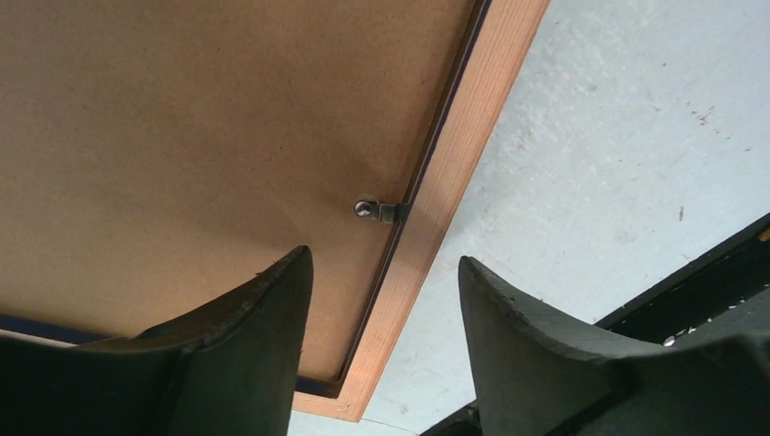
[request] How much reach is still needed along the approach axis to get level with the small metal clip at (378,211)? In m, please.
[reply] approx. 0.014 m
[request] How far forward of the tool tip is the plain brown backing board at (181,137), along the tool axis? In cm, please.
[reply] approx. 2.6 cm
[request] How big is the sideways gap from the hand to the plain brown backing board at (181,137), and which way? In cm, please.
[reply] 6.9 cm to the left
